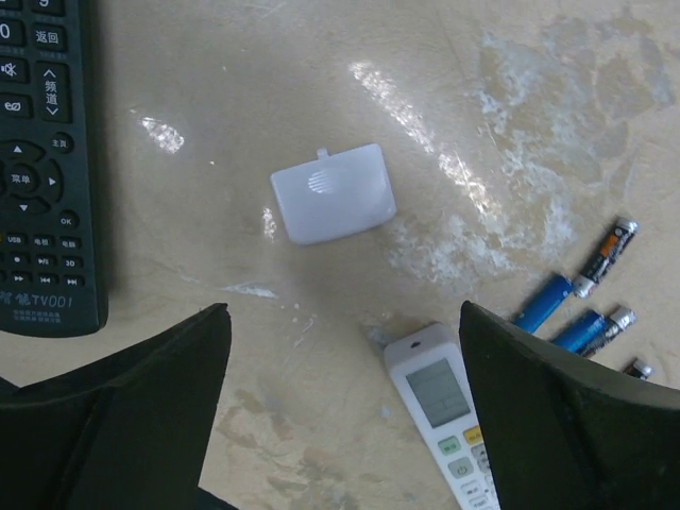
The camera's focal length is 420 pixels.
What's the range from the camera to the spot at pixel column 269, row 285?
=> 0.198 meters
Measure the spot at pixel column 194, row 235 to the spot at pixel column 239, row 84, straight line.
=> 0.067 meters
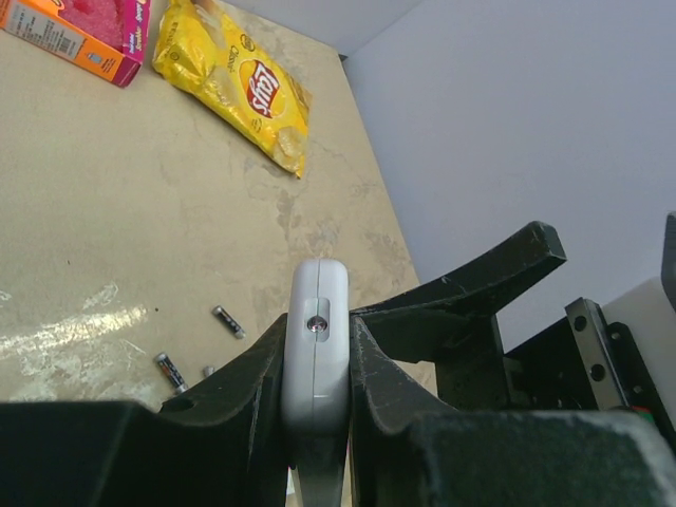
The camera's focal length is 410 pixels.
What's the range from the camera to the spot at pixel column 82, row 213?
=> 0.348 meters
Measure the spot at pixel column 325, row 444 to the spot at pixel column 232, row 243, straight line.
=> 0.389 meters
